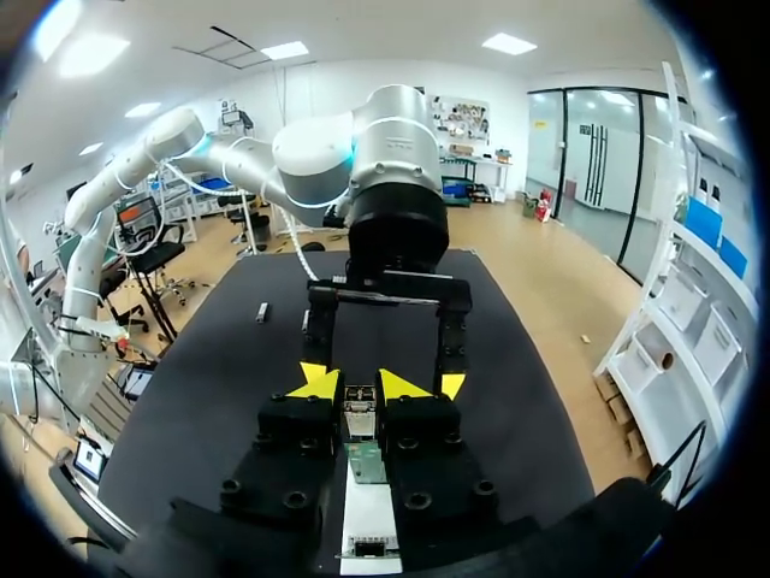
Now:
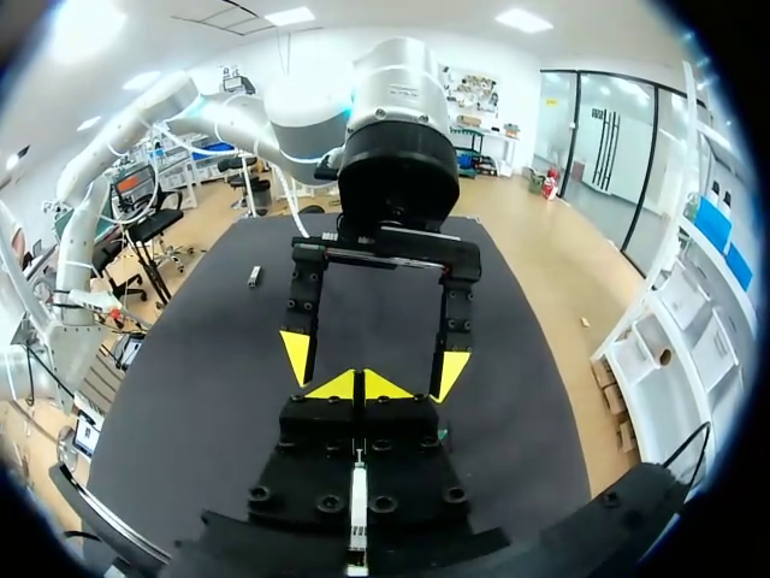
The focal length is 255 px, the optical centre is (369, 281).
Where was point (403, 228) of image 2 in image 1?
[403, 271]
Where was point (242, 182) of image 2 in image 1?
[242, 217]
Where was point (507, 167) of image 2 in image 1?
[500, 193]
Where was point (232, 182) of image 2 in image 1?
[232, 217]
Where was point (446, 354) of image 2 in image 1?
[444, 376]
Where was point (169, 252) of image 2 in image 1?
[170, 284]
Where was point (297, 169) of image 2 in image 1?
[303, 213]
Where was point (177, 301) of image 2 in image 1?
[186, 335]
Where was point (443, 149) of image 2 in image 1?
[435, 206]
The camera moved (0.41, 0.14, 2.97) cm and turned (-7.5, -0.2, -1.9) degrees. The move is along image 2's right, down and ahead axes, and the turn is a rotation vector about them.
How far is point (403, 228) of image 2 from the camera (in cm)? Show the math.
Match in image 1: (403, 271)
Lens distortion: small
With the camera's turn undone = (403, 271) rotated by (7.5, 0.2, 1.9) degrees = (405, 238)
Parallax in y = 238 - 228 = 10 px
Pixels from centre = 238 - 281 = -43 px
Depth = (focal length × move down - pixels from centre × move ahead) / parallax = (255 × 0.14 - (-43) × 2.97) / 10 = (35.7 - (-127.71)) / 10 = 163.41 / 10 = 16.3 cm
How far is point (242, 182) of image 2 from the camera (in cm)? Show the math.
Match in image 1: (242, 217)
Lens distortion: too large to triangulate
Estimated depth ≈ 216.7 cm
